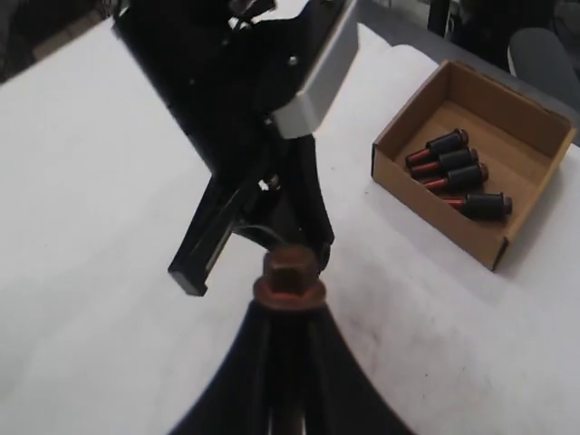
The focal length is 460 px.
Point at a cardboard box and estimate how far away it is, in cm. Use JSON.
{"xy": [522, 140], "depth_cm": 47.6}
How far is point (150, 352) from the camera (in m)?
0.39
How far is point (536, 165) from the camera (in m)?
0.46
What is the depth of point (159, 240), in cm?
45.8
